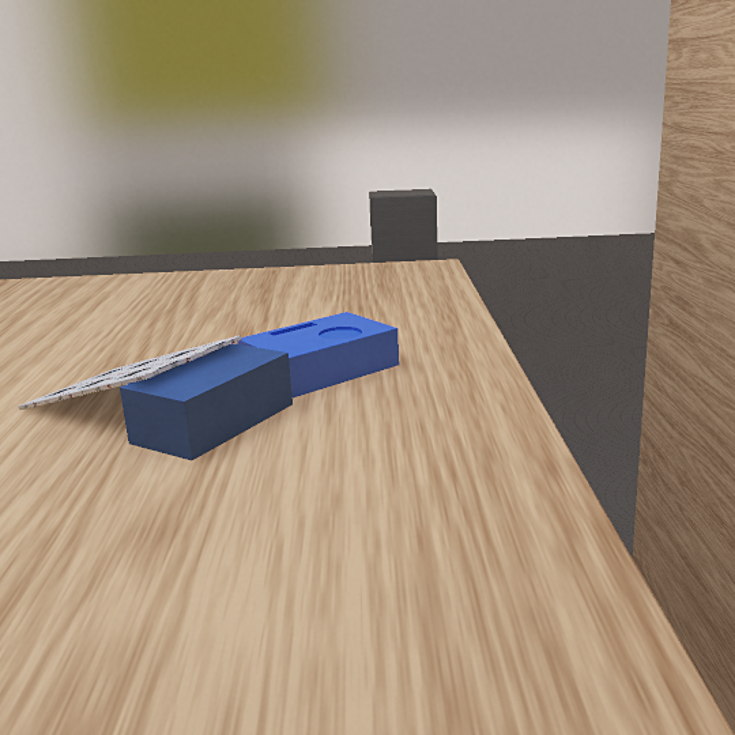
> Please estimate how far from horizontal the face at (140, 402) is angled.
90°
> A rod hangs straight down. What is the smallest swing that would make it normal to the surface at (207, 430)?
90°
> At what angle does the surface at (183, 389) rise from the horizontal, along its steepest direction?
0°
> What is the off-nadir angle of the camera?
70°
